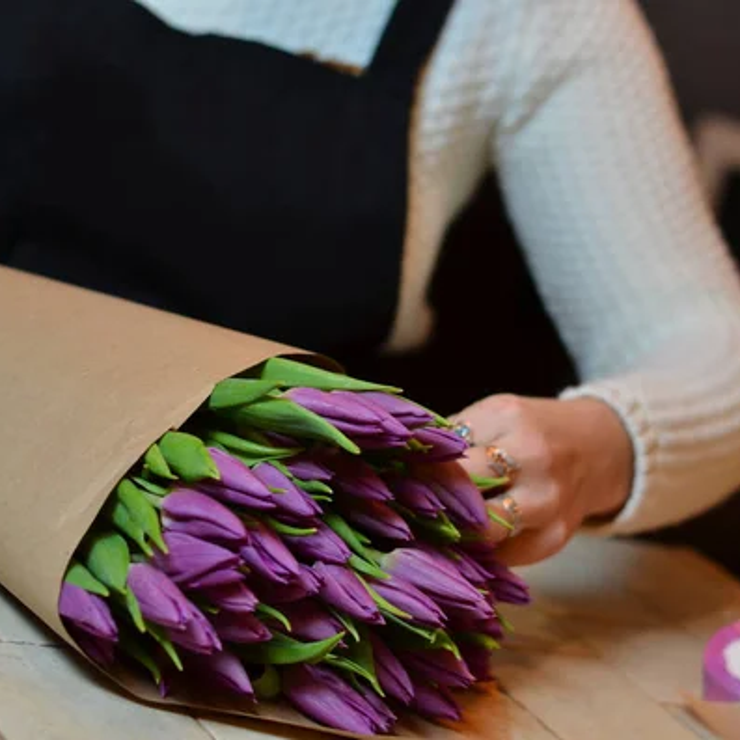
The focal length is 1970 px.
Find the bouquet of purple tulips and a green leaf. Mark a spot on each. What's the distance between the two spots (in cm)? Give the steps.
Bouquet of purple tulips: pixel (299, 556), depth ≈ 103.2 cm
Green leaf: pixel (315, 377), depth ≈ 105.4 cm
Gap in the image plane ≈ 9.4 cm
Depth gap = 105.4 − 103.2 = 2.2 cm
Total distance = √(gap in the image plane² + depth gap²) = √(9.4² + 2.2²) = 9.7 cm
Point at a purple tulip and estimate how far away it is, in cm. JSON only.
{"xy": [353, 418], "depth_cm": 102.8}
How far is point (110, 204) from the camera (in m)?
1.472
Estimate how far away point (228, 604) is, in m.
0.996
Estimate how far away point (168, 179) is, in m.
1.473
